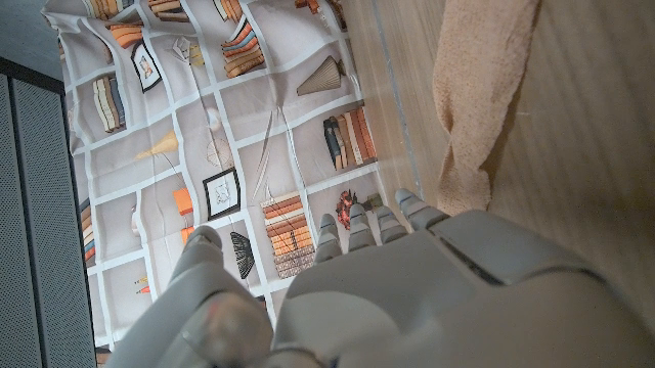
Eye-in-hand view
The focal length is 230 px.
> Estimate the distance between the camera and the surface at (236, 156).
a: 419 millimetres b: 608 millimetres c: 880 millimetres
b
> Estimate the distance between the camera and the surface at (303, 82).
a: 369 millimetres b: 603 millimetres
b
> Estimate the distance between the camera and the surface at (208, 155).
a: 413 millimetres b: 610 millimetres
b
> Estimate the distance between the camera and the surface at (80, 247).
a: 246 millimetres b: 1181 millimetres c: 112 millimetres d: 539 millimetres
b
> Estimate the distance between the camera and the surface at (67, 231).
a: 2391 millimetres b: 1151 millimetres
b
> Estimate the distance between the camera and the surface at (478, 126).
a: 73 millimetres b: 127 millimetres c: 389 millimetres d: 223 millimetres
b
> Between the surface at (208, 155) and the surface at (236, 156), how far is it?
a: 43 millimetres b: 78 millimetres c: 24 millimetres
b
